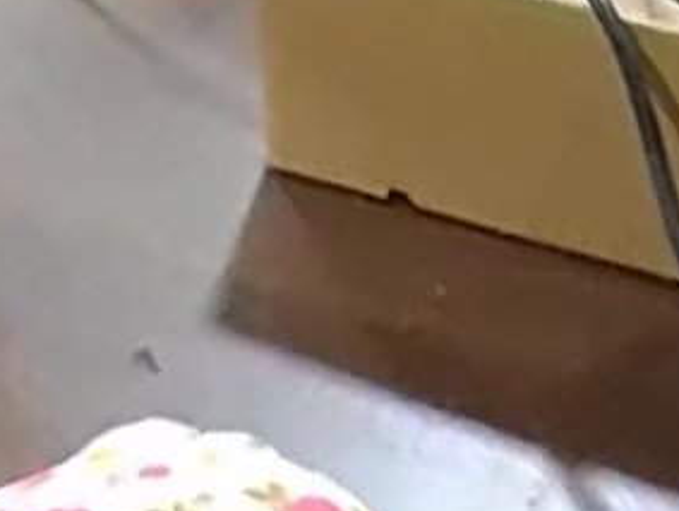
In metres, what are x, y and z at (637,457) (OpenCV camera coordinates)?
(0.104, 0.071, 0.578)

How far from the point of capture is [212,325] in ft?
2.05

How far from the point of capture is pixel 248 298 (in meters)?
0.62

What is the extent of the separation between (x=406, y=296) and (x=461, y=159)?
61 millimetres

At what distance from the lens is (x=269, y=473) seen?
278 millimetres

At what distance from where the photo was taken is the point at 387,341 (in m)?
0.61

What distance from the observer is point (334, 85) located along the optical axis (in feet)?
2.08

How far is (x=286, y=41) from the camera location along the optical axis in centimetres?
62.7

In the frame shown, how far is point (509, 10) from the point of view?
0.61 meters

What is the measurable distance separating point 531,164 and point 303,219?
0.09m

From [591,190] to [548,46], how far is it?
0.06 m

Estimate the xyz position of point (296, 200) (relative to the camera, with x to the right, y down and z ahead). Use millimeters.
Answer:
(-17, -22, 659)

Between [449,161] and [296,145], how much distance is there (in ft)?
0.20

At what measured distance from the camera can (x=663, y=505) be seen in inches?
21.94

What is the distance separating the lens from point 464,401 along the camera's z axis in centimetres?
59.6

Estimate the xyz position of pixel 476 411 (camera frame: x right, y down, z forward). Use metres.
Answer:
(0.049, 0.056, 0.595)

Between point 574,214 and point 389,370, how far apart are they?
10.2cm

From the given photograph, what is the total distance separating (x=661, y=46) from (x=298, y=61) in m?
0.15
